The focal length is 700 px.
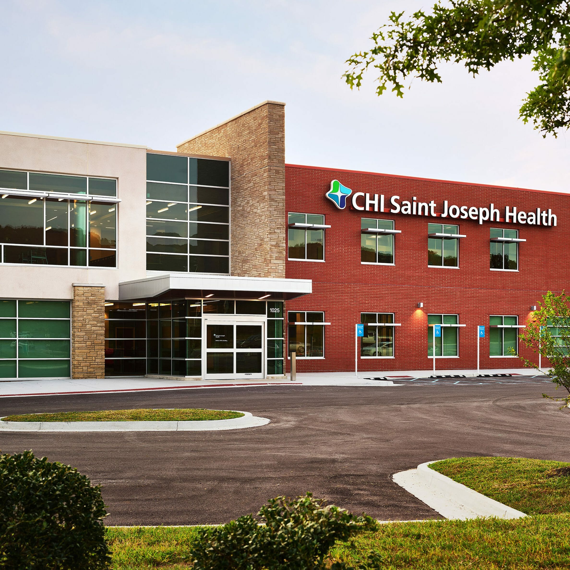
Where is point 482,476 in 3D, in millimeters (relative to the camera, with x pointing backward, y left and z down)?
(-9195, -2580, 2499)

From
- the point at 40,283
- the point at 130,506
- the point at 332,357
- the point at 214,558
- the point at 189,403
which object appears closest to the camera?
the point at 214,558

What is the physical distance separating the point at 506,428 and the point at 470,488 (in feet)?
22.6

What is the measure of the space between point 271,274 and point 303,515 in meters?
25.8

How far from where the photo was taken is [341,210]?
110 ft

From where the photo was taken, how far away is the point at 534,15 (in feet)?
16.7

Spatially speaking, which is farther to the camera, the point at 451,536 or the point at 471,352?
the point at 471,352

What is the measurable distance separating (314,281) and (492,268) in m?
10.8

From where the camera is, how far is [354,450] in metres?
12.3

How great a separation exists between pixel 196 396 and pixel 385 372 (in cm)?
1462

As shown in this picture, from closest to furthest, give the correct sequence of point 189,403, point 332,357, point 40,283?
point 189,403 < point 40,283 < point 332,357

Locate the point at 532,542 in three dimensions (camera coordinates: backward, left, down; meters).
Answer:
(-6.09, -2.15, 2.23)

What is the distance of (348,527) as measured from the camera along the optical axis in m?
3.87

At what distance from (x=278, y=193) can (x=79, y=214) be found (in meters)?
8.32

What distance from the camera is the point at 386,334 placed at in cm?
3456

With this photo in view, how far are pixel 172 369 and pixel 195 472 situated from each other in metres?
18.9

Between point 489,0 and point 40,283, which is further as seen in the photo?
point 40,283

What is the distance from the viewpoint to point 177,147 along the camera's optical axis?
39219 mm

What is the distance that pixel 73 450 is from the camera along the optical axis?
1185 centimetres

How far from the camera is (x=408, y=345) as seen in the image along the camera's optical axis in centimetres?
3503

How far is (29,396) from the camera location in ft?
71.1

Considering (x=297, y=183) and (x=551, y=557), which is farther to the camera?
(x=297, y=183)

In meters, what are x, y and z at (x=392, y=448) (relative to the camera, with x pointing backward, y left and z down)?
(-12.52, -1.91, 2.91)
